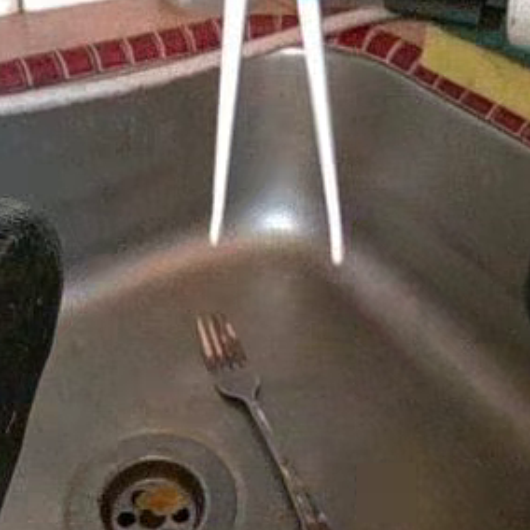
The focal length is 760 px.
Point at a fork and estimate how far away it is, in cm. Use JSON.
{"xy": [234, 379], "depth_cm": 42.4}
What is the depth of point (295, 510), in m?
0.36
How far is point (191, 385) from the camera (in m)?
0.42
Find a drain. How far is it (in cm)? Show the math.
Pixel: (152, 502)
Endpoints: (68, 511), (234, 511)
Apparent size = 234 - 68 = 166 px
True size ~ 8.0 cm
Distance = focal length * true size / apparent size = 760 * 8.0 / 166 = 36.6 cm
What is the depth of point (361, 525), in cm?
35.8
